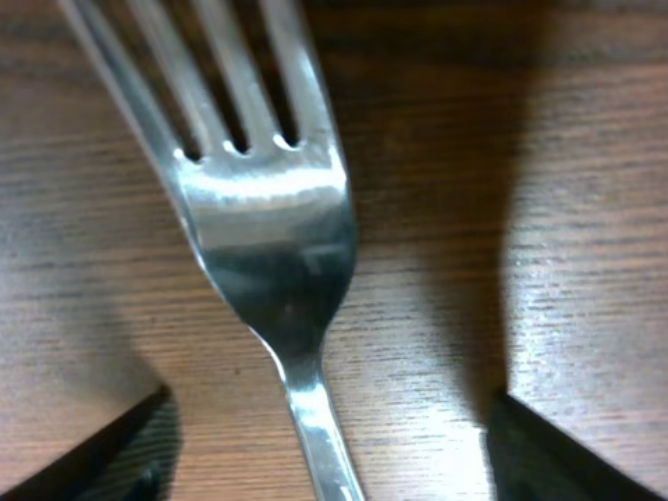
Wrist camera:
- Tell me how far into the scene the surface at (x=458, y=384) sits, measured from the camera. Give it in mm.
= 91
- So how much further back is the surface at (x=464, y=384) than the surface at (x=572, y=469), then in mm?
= 28
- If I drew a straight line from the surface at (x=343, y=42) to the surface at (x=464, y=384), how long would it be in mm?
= 68
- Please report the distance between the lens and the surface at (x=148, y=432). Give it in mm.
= 80
